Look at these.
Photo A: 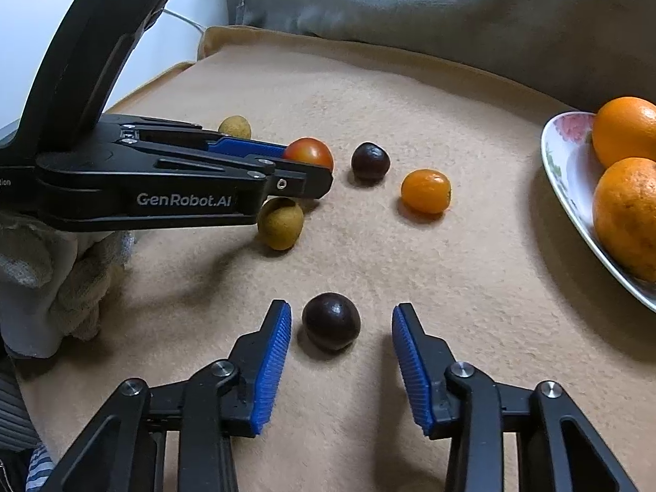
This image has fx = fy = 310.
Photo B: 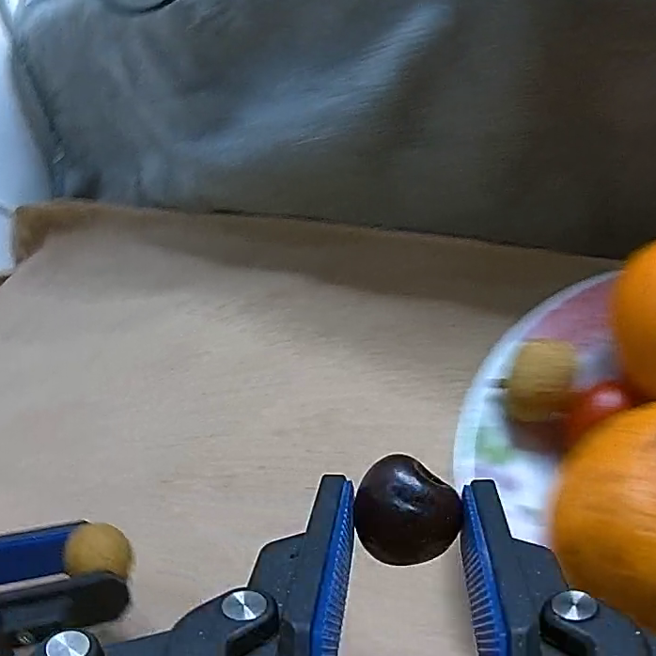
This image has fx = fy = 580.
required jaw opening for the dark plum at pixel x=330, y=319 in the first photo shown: 2.3 cm.
